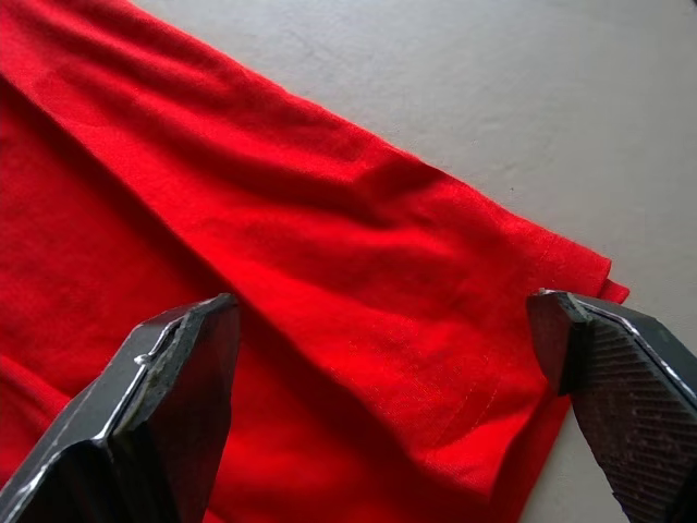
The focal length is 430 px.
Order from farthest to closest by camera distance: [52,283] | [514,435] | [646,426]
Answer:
1. [52,283]
2. [514,435]
3. [646,426]

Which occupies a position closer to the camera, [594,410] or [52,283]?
[594,410]

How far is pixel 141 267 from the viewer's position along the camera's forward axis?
159 mm

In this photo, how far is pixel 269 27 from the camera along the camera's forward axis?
181 mm

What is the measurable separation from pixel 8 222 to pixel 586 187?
0.724ft

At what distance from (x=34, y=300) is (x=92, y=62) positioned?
0.348 feet

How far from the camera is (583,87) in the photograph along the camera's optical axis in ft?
0.541

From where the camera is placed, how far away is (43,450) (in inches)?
2.15

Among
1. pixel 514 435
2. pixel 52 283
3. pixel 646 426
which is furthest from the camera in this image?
pixel 52 283

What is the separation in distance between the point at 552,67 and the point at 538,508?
0.158m

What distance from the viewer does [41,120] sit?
0.176 metres

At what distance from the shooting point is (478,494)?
0.387ft

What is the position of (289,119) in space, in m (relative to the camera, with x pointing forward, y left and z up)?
(0.167, 0.023, 0.055)

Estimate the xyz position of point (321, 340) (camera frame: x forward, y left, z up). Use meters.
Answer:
(0.137, 0.009, -0.026)

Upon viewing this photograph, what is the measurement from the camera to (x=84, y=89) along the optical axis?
0.596 feet

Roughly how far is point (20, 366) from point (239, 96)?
0.128m

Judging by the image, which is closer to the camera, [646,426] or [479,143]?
[646,426]

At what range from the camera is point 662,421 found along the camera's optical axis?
0.062 m

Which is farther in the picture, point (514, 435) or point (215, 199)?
point (215, 199)

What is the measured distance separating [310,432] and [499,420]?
58 mm

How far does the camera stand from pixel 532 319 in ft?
0.328

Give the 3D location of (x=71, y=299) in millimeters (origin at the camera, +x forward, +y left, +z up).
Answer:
(157, 103, -15)

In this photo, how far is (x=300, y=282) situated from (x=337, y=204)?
32mm
